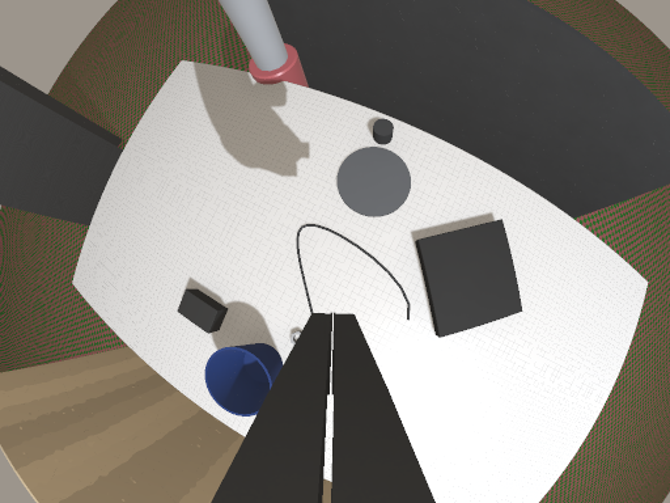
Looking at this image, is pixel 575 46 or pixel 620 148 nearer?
pixel 575 46

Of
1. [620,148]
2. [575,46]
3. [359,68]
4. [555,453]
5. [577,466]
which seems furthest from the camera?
[577,466]

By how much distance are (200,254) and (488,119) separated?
67.5 centimetres

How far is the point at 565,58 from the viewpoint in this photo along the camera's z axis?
28.7cm

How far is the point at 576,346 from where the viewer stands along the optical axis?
0.328m

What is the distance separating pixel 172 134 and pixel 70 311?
218.6cm

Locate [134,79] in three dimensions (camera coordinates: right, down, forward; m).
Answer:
(-1.674, -1.434, 1.678)

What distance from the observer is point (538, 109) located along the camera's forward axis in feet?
1.435

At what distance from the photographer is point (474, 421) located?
339mm

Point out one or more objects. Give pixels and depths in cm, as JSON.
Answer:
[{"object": "block", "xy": [202, 311], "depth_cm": 36.6}, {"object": "cap", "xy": [382, 131], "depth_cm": 36.8}, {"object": "box", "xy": [469, 277], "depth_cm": 34.0}, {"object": "cup", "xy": [242, 376], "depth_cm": 36.6}, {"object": "coaster", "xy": [373, 181], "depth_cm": 38.7}]

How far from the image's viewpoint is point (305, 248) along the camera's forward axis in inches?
15.44

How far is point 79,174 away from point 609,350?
2173 millimetres

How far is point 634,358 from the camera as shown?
1.053 m

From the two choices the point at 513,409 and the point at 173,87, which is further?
the point at 173,87

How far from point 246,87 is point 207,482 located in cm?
79.7

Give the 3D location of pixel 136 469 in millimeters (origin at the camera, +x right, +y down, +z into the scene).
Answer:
(-395, 434, 356)

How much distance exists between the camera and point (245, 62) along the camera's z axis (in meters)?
1.535

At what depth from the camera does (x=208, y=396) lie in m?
0.387
